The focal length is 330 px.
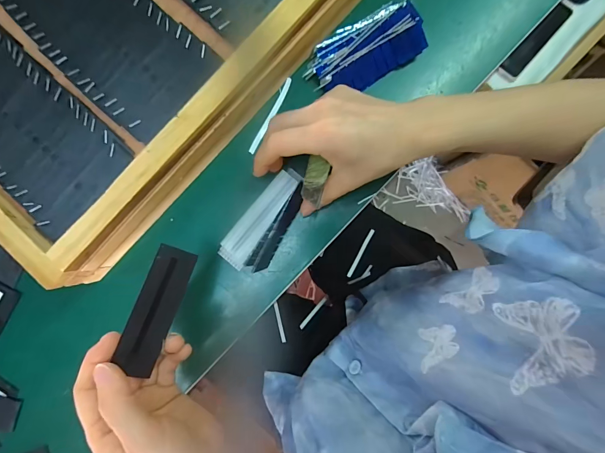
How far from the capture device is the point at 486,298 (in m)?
0.214

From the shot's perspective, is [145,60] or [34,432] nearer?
[145,60]

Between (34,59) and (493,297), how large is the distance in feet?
1.274

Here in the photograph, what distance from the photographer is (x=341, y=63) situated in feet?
0.975

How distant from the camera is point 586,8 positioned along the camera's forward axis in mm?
597

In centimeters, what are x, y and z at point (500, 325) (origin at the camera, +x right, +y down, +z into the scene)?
(11.8, 5.9, 20.0)

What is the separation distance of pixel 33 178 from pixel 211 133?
5.79 inches

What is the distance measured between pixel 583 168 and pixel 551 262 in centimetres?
6.9

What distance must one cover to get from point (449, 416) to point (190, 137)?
0.258 metres

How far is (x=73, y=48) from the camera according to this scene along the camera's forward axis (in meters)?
0.262

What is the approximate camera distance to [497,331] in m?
0.201

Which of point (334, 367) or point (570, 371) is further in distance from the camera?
point (334, 367)

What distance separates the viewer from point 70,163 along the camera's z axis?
0.842ft

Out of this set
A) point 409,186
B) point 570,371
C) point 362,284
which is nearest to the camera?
point 570,371

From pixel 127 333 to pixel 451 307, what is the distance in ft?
0.736

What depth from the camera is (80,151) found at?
0.839 feet

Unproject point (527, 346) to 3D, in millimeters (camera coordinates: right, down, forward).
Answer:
(123, 66, 185)

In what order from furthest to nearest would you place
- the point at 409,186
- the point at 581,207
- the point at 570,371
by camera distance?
the point at 409,186
the point at 581,207
the point at 570,371

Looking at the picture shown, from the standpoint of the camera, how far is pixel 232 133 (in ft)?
0.981

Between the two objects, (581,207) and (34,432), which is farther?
(34,432)

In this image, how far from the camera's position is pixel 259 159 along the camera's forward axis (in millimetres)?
259

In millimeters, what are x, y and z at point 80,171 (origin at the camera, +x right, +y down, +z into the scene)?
(-175, -44, 256)

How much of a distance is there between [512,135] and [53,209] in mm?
352
